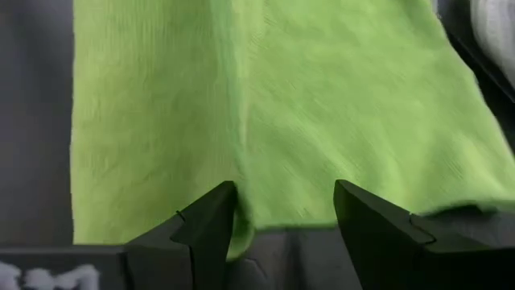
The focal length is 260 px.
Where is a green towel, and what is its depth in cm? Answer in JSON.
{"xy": [283, 96], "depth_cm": 16.6}
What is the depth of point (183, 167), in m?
0.136
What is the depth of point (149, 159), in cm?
13.7
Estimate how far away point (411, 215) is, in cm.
7.2
